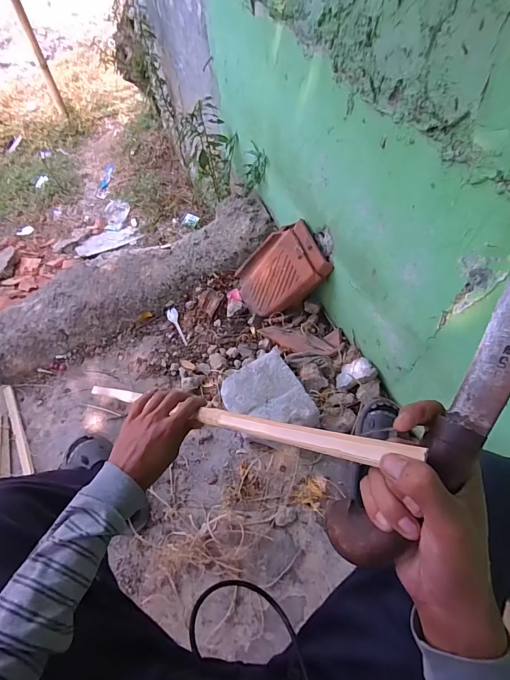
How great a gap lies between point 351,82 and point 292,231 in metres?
0.42

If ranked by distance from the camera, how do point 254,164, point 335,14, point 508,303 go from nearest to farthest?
point 508,303
point 335,14
point 254,164

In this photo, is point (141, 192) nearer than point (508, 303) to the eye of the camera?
No

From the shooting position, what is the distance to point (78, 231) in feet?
7.08

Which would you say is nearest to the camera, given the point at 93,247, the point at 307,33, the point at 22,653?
the point at 22,653

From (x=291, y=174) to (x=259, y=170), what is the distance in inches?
9.18

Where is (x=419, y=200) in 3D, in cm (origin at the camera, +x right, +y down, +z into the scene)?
(28.8, -24.4, 64.9)

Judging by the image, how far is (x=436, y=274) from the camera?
2.213 feet

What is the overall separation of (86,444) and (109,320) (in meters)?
0.41

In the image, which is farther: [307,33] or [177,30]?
[177,30]

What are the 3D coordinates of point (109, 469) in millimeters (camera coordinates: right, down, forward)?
(-178, 158, 452)

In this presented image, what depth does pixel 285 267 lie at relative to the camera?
1109 mm

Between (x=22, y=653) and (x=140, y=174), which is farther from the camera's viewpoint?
(x=140, y=174)

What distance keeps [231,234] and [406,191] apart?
743mm

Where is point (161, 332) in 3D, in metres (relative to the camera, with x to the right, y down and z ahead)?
(-0.309, -0.026, 1.230)

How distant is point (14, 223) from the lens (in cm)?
230.8

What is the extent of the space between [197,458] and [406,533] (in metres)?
0.81

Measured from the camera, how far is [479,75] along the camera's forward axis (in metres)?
0.48

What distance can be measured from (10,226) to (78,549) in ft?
8.12

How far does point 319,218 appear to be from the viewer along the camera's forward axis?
100.2cm

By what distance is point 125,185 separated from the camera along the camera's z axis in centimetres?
243.7

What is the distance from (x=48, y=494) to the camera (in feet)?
1.59

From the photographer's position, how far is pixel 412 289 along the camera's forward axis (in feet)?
2.48
